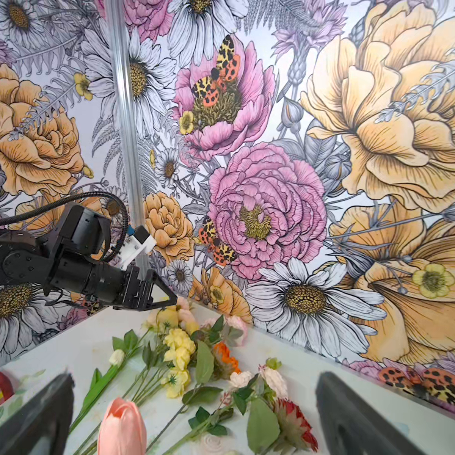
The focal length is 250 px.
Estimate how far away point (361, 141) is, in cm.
50.5
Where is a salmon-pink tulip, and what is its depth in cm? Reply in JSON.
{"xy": [121, 435], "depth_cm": 17.9}
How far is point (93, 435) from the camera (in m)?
0.476
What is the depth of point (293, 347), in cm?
65.7
